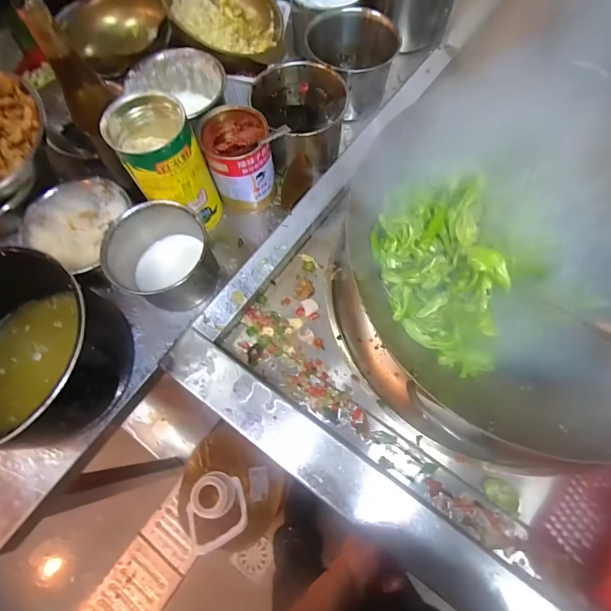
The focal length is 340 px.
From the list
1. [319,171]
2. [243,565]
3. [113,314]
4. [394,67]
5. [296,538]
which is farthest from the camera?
[243,565]

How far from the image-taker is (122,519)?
4.204 ft

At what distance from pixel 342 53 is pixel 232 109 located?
270 millimetres

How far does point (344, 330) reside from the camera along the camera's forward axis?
540 mm

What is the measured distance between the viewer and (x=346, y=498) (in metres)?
0.421

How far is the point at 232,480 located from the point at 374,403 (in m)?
0.395

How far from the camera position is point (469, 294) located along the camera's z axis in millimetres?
441

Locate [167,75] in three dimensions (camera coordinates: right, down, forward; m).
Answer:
(-0.229, -0.381, 0.572)

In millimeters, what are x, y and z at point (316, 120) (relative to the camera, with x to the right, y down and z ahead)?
(19, -299, 558)

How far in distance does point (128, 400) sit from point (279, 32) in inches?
26.52

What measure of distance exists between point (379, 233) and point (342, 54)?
38.6 cm

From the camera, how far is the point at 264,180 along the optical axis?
1.754ft

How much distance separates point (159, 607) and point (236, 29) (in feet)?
4.955

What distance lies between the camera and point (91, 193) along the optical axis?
0.568 meters

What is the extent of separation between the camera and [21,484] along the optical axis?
0.451 meters

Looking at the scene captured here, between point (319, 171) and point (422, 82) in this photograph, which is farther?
point (422, 82)

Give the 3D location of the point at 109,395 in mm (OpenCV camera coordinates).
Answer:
(-275, 126, 484)

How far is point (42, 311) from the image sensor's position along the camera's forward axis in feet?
1.705

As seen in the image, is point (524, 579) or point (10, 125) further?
point (10, 125)

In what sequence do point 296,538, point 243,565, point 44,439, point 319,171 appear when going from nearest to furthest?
point 44,439
point 319,171
point 296,538
point 243,565

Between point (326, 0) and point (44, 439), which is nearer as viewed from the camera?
point (44, 439)

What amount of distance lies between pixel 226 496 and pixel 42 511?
1.068 ft

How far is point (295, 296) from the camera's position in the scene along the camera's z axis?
57.4 centimetres
